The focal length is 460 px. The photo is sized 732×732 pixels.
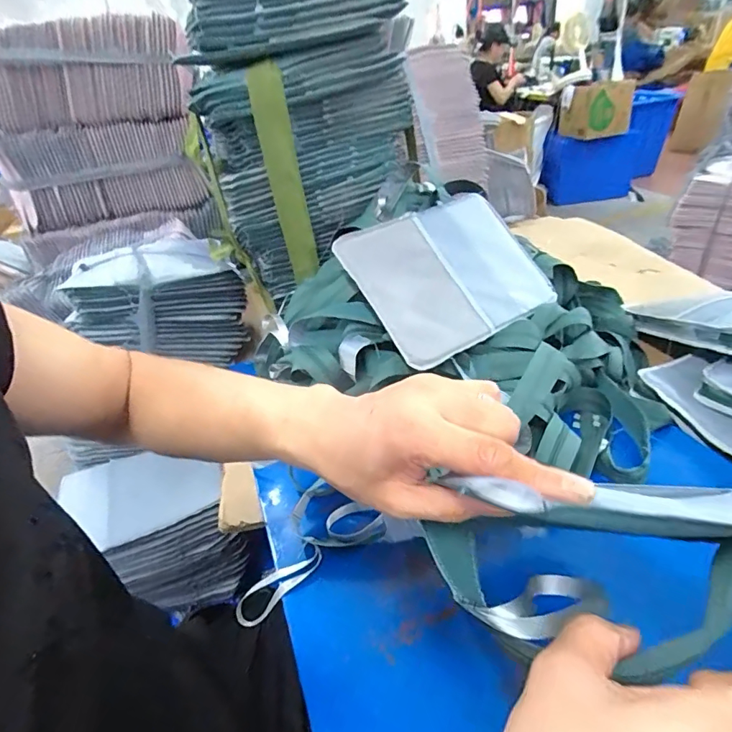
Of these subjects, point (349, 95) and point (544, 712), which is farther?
point (349, 95)

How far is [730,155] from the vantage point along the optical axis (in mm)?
1808

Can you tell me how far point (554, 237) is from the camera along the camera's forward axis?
1.305 metres

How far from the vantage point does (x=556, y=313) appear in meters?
0.677

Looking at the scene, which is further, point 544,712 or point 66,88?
point 66,88

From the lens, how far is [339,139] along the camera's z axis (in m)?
0.700

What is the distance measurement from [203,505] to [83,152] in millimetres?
924

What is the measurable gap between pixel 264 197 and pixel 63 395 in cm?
43.9

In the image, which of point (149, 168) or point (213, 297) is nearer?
point (213, 297)

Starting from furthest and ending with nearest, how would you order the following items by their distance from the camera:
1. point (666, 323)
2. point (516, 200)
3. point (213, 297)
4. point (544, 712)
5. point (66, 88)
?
point (516, 200) > point (66, 88) > point (213, 297) > point (666, 323) > point (544, 712)

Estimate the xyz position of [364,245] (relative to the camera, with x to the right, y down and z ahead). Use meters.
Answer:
(-0.003, -0.169, 0.644)

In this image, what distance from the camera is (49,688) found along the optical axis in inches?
8.25

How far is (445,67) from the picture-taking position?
1072 mm

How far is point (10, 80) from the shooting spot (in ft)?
3.355

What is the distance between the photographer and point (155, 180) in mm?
1191

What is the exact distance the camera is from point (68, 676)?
22.1cm

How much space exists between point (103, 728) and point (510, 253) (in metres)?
0.693

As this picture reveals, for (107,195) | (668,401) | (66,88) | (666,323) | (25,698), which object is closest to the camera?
(25,698)

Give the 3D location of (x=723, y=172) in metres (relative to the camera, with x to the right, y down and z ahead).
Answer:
(1.348, -0.729, 1.737)

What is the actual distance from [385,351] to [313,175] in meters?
0.311

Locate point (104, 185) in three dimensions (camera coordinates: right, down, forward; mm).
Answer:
(-660, -455, 1161)

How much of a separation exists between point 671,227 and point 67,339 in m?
2.306

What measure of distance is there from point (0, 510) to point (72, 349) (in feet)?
0.605
